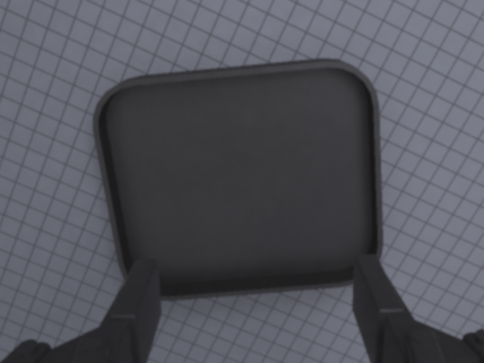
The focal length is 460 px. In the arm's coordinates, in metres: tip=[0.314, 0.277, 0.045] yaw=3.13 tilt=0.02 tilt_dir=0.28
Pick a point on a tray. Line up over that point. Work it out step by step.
Tray: pixel (243, 175)
Going straight down, the gripper lands at: (258, 206)
Error right in the picture ~ -0.006 m
Error up in the picture ~ 0.015 m
Picture right, in the arm's axes = (cos(yaw), sin(yaw)) = (cos(3.13), sin(3.13)) = (-1.000, 0.012)
Picture up, in the arm's axes = (-sin(yaw), cos(yaw)) = (-0.012, -1.000)
Move = error right * picture right + error up * picture up = -0.006 * (-1.000, 0.012) + 0.015 * (-0.012, -1.000) = (0.006, -0.015) m
Goal = tip + move = (0.314, 0.277) + (0.006, -0.015) = (0.320, 0.262) m
Distance to move = sqrt(0.006**2 + (-0.015)**2) = 0.016 m
Lined up before the move (within 0.02 m)? 0.016 < 0.02, so yes
